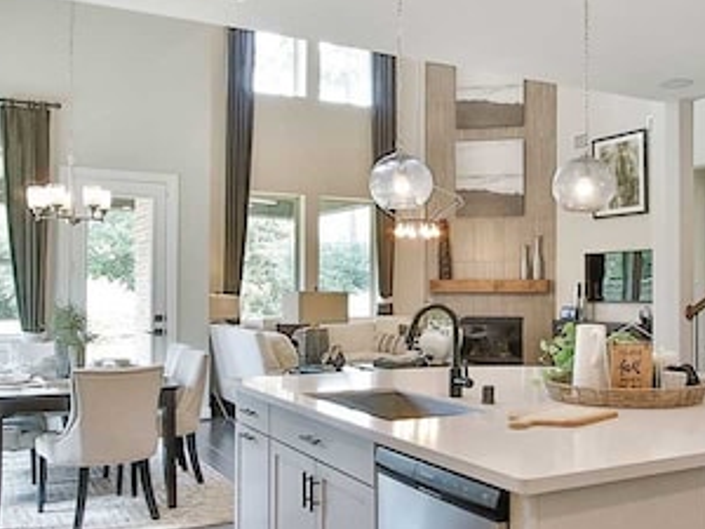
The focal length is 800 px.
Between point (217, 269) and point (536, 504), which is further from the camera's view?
point (217, 269)

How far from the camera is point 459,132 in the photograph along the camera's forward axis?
9.90 metres

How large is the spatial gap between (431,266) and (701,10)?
6.01 m

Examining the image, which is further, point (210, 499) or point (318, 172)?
point (318, 172)

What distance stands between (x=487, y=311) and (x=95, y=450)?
6075 mm

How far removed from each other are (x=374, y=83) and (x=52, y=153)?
3.87m

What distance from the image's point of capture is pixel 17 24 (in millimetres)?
7556

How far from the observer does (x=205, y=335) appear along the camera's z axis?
8149mm

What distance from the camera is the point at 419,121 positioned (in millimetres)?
10030

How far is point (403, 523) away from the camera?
2.27 meters

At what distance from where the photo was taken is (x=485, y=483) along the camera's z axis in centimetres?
189

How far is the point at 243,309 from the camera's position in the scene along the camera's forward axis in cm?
905

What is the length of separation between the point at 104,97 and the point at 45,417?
136 inches

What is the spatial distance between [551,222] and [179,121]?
14.4 feet

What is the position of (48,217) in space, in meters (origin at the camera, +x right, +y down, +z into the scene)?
(-2.44, -0.37, 6.80)

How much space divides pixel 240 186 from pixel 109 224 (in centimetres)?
155

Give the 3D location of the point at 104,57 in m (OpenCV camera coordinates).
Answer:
(-2.30, -1.93, 7.85)

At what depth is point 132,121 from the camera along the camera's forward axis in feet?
25.9

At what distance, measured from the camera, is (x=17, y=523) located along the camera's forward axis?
446 centimetres

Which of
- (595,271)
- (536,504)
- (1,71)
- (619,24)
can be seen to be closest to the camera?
(536,504)

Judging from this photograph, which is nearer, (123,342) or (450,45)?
(450,45)

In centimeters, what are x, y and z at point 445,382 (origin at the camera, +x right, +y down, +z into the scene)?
(41, 51, 346)

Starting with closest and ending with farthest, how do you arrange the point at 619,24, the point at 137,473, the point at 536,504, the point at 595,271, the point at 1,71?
1. the point at 536,504
2. the point at 619,24
3. the point at 137,473
4. the point at 1,71
5. the point at 595,271
